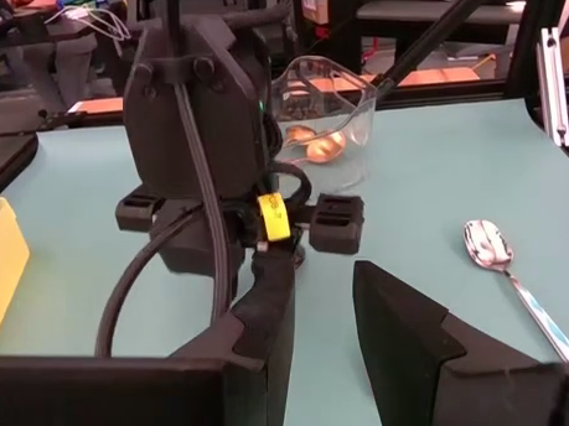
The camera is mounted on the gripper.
lateral delta fingertips to the silver spoon
Answer: right by 17.0 centimetres
What is the depth gap between the gripper fingertips and the silver spoon, along the approach direction only?
Answer: 22.6 centimetres
